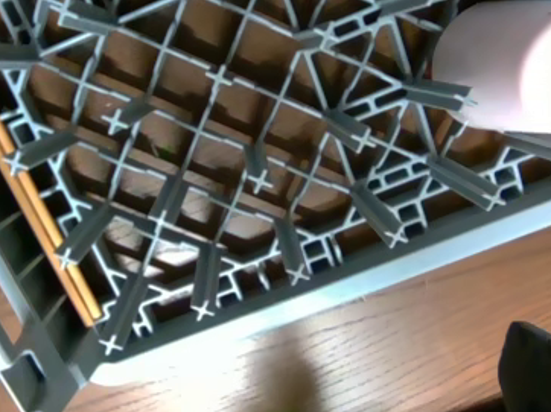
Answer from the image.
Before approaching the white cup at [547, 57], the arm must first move one hundred twenty-nine millimetres to the right and thirty-four millimetres up.
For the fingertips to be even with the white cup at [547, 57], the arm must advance one hundred forty-seven millimetres.
